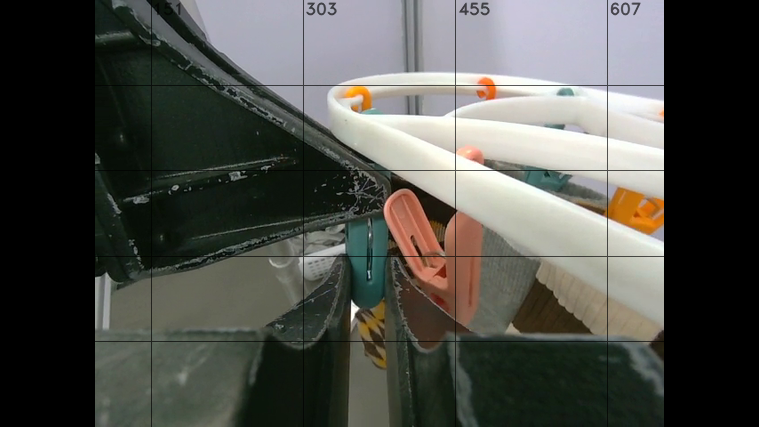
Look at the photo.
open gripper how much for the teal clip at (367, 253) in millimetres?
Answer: 13 millimetres
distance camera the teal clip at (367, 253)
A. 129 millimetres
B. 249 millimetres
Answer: A. 129 millimetres
